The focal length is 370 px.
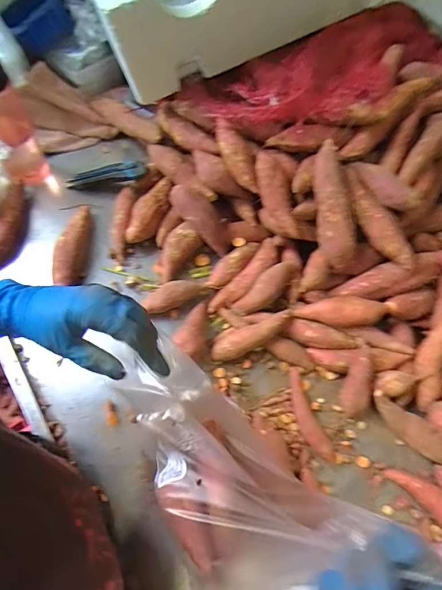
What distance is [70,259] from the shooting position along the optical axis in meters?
0.590

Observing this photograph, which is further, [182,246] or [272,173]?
[182,246]

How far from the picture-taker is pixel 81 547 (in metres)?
0.271

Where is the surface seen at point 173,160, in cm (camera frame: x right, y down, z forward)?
(-8.1, -23.1, 63.2)

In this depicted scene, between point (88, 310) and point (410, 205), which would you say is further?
point (410, 205)

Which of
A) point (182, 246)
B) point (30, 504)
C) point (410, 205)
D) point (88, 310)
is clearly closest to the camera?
point (30, 504)

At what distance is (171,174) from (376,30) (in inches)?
15.62

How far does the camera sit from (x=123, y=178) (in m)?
0.674

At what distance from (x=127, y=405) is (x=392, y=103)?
23.28 inches

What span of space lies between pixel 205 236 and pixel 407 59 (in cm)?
42.8

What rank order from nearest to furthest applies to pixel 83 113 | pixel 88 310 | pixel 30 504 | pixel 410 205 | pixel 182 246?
pixel 30 504 → pixel 88 310 → pixel 410 205 → pixel 182 246 → pixel 83 113

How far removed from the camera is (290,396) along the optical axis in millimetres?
548

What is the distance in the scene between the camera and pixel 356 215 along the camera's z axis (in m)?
0.547

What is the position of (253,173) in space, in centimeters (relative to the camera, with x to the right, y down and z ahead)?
(4.9, -18.5, 56.0)

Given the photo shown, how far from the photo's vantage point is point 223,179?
59.4 centimetres

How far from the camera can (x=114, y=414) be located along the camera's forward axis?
0.520 m

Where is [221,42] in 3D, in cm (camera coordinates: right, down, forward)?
(0.1, -41.4, 60.6)

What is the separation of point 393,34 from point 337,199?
0.294 meters

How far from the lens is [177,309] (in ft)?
1.930

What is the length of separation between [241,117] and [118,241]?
280mm

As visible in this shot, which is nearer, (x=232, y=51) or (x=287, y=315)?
(x=287, y=315)

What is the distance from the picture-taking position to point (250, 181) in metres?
0.568

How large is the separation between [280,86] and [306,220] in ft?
0.681
